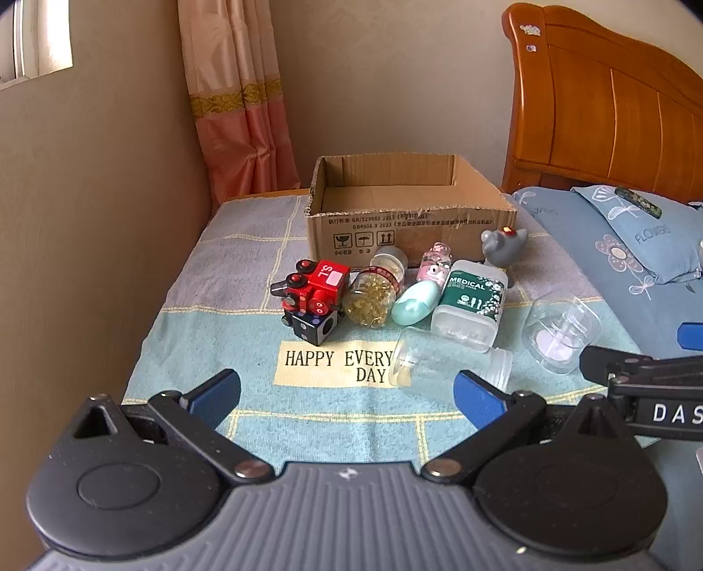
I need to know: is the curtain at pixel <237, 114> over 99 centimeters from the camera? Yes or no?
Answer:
no
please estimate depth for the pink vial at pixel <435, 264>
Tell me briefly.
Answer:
Maybe 34.7 centimeters.
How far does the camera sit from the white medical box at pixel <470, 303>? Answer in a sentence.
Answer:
Its depth is about 28.3 centimeters.
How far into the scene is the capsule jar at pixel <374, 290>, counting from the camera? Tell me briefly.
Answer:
Close to 31.3 centimeters.
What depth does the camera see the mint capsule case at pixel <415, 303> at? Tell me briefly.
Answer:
Roughly 28.8 centimeters.
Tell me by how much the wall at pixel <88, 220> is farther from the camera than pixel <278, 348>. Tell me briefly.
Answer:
Estimated 11.5 centimeters.
